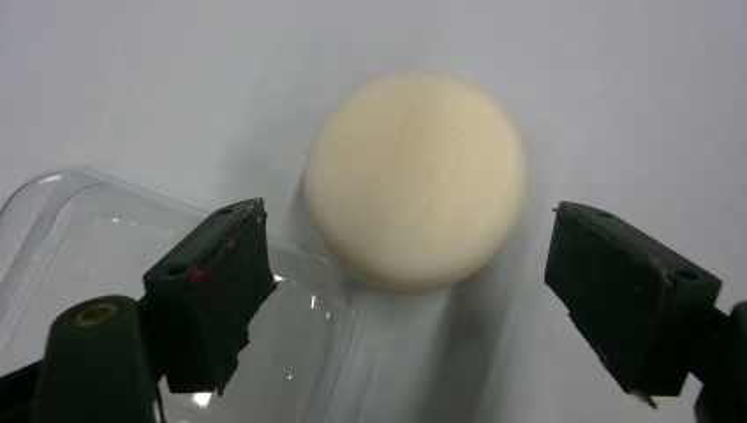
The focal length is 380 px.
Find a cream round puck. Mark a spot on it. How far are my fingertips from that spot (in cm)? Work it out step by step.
Where the fingertips would meet: at (406, 237), depth ≈ 11.4 cm
Cream round puck: at (416, 178), depth ≈ 10.5 cm
Ahead = object depth − fingertip depth = 10.5 − 11.4 = -0.9 cm
Right of the fingertips ≈ 0.2 cm
Down from the fingertips ≈ -1.6 cm
Distance = √(ahead² + right² + down²) = √((-0.9)² + 0.2² + (-1.6)²) = 1.8 cm
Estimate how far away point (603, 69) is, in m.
0.14
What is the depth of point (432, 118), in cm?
10.8
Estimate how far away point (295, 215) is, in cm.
14.6
